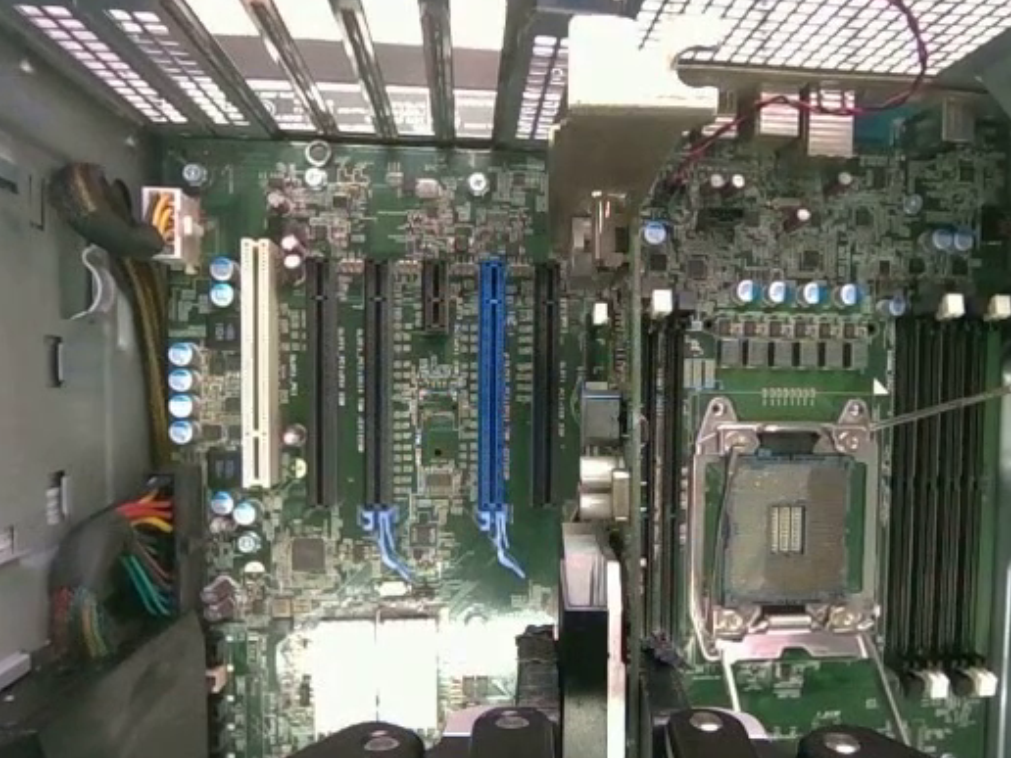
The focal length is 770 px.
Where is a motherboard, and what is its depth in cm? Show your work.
Position in the image: (404, 666)
Edges: (182, 457), (994, 447)
Apparent size = √((994 - 182)² + (457 - 447)²) = 812 px
True size ≈ 31.4 cm
Depth = focal length × true size / apparent size = 770 × 31.4 / 812 = 29.8 cm
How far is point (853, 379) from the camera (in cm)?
30.5
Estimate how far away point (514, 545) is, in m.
0.291
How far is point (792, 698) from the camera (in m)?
0.308
